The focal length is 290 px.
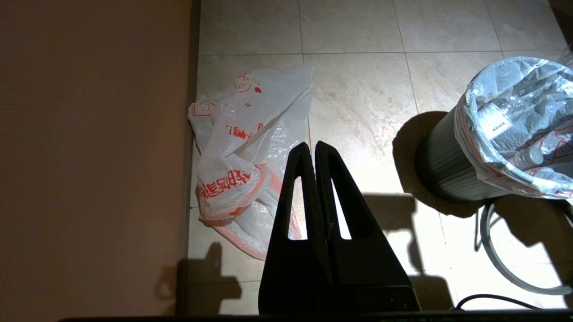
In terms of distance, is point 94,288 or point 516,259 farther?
point 516,259

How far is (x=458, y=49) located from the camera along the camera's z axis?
3.267 ft

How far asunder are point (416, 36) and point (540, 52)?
1.413ft

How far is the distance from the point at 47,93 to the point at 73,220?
5.02 inches

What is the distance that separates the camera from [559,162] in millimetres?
550

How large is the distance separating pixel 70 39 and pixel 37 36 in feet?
0.157

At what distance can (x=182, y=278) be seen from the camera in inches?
26.51

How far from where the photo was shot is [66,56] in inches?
11.78

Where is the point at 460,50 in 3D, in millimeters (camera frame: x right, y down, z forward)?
(583, -384, 994)

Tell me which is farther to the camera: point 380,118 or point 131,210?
point 380,118

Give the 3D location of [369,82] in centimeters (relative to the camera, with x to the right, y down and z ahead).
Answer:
(25.4, -25.7, 92.7)

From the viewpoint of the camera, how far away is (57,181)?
28.1 centimetres

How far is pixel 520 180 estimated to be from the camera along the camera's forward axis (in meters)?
0.487

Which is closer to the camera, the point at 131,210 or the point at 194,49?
the point at 131,210

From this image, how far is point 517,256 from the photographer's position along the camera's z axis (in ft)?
2.323

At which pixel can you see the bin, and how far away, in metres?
(440, 165), 0.704 metres

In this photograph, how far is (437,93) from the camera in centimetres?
92.5

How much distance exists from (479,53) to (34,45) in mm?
1171
